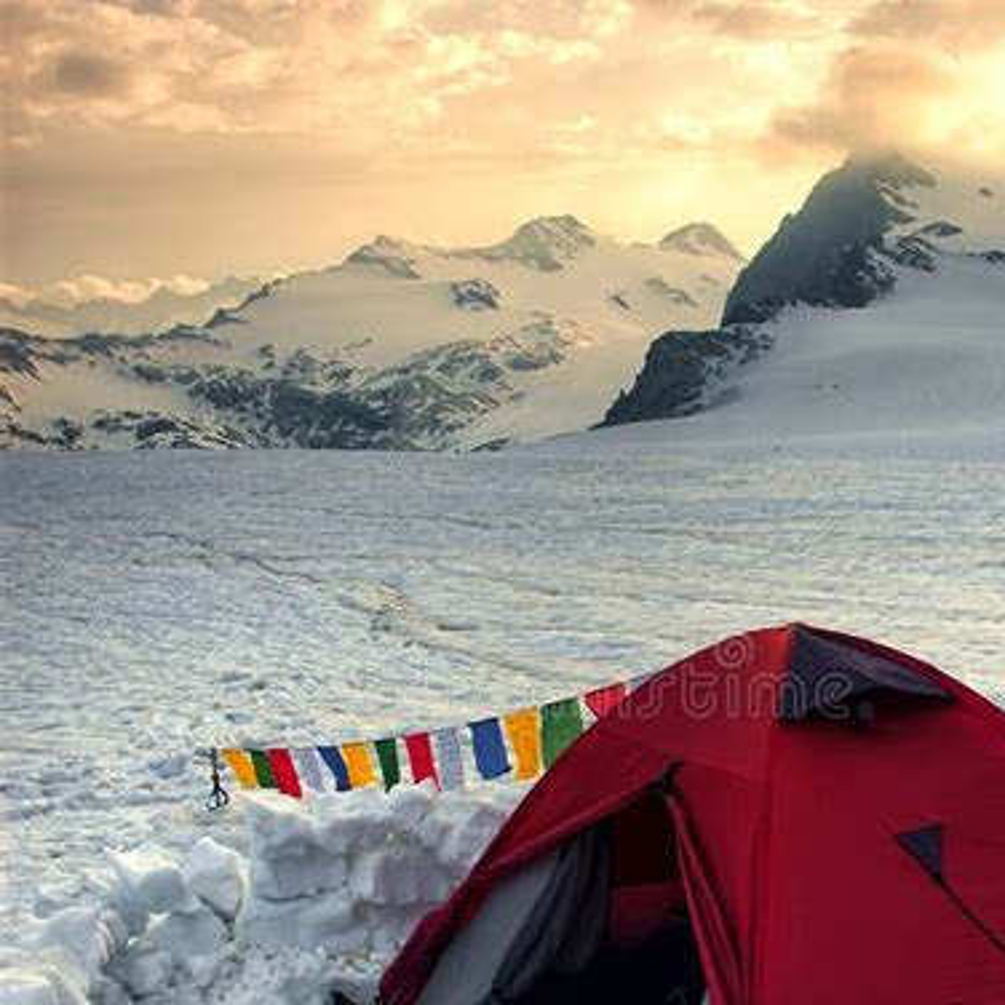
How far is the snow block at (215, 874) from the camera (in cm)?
545.7
